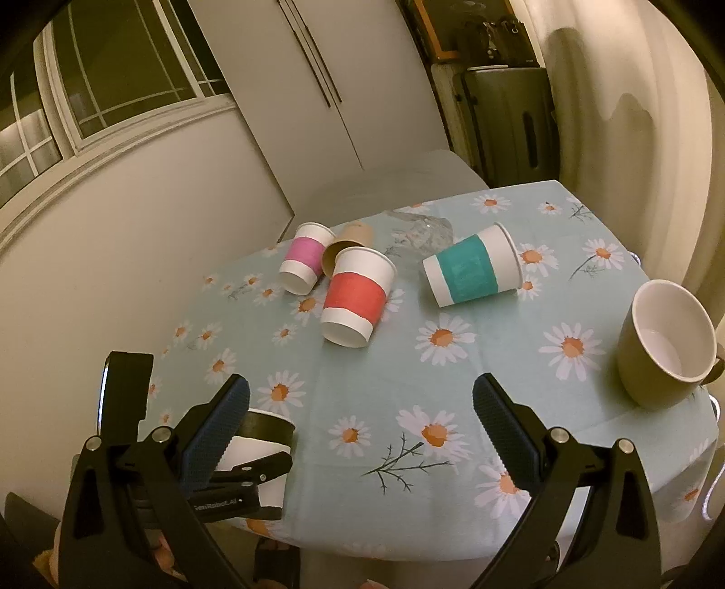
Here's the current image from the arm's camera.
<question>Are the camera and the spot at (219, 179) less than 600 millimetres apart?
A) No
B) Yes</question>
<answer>A</answer>
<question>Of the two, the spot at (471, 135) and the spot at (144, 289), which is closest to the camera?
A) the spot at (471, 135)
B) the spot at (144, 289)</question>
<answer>B</answer>
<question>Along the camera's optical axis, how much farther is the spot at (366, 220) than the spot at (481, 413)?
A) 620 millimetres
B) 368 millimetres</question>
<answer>B</answer>
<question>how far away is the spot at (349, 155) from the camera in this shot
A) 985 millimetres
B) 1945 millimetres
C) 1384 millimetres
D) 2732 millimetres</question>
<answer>C</answer>
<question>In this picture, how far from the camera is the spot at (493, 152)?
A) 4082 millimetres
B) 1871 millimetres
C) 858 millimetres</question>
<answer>C</answer>
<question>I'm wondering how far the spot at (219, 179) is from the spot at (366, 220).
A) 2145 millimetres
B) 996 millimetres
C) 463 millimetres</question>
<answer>B</answer>
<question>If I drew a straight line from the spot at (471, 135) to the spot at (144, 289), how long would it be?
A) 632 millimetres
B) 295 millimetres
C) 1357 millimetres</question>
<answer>C</answer>
